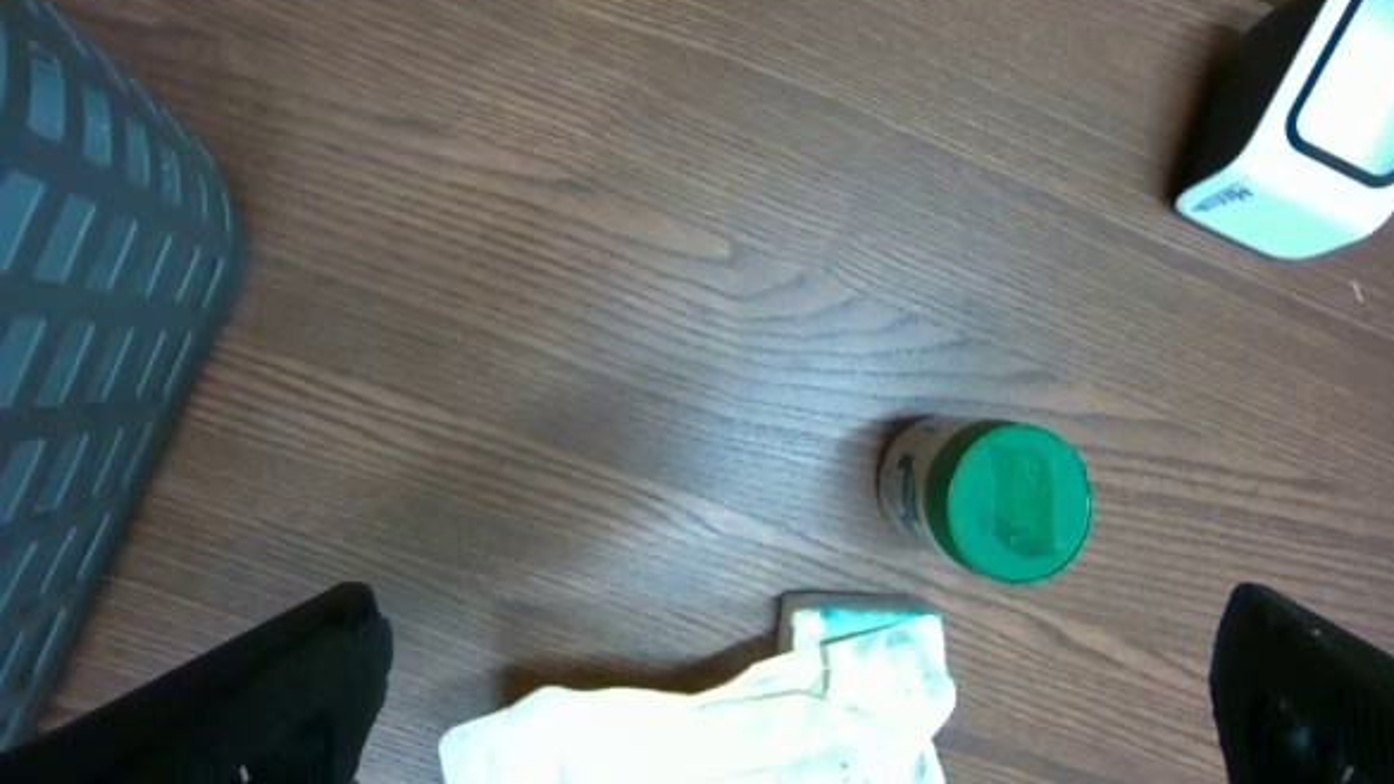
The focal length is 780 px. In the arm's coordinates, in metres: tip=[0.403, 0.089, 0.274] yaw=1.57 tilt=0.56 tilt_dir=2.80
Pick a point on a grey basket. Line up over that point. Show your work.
Grey basket: pixel (125, 246)
Spot straight below the gripper: (641, 468)
Error right in the picture ≈ -0.161 m
Error up in the picture ≈ 0.075 m
Picture right, in the arm's axes = (cos(yaw), sin(yaw)) = (cos(1.57), sin(1.57)) = (0.001, 1.000)
Picture up, in the arm's axes = (-sin(yaw), cos(yaw)) = (-1.000, 0.001)
Move = error right × picture right + error up × picture up = -0.161 × (0.001, 1.000) + 0.075 × (-1.000, 0.001) = (-0.075, -0.161) m
Goal = tip + move = (0.403, 0.089) + (-0.075, -0.161) = (0.328, -0.072) m
Distance to move = √((-0.075)² + (-0.161)²) = 0.178 m
Lined up before the move (within 0.02 m)? 0.178 ≥ 0.02, so no
